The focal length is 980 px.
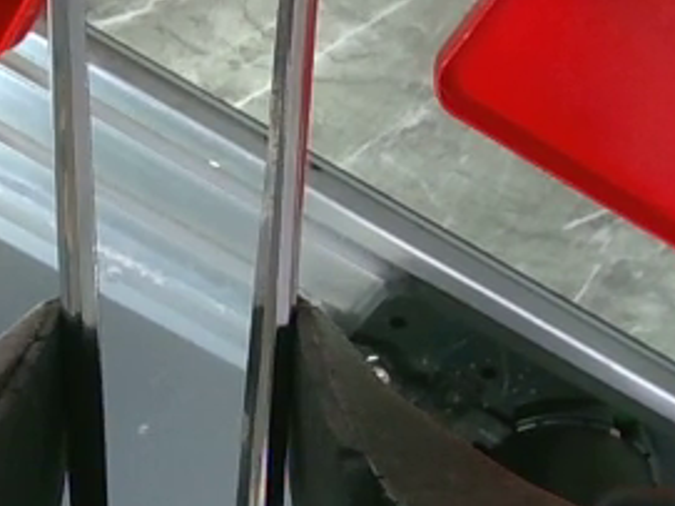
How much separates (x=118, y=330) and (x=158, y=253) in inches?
1.75

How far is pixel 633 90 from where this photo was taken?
1.017 ft

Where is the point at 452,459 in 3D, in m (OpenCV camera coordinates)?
(0.010, 0.018, 0.090)

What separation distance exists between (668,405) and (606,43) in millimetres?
153

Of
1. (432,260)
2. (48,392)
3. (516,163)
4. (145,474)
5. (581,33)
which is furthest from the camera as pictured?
(145,474)

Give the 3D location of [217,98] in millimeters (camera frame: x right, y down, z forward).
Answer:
(-40, -52, 324)

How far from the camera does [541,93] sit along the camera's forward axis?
31.3 cm

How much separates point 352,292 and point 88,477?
0.780 feet

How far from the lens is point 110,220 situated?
1.166ft

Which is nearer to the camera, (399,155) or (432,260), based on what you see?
(399,155)

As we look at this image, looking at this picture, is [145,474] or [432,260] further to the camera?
[145,474]

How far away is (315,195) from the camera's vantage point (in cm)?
34.4

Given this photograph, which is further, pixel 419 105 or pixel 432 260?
pixel 432 260

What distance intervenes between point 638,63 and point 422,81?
64mm

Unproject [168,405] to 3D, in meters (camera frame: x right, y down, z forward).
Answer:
(-0.072, 0.063, 0.409)

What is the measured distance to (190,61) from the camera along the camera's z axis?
0.32 metres

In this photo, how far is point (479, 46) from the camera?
1.000 feet

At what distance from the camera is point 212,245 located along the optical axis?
35.8cm

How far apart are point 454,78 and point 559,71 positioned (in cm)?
3.1

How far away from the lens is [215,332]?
0.38m

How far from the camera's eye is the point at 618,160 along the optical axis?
0.33 metres

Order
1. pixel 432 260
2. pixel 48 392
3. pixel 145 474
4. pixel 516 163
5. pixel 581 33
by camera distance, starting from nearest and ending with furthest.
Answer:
1. pixel 48 392
2. pixel 581 33
3. pixel 516 163
4. pixel 432 260
5. pixel 145 474
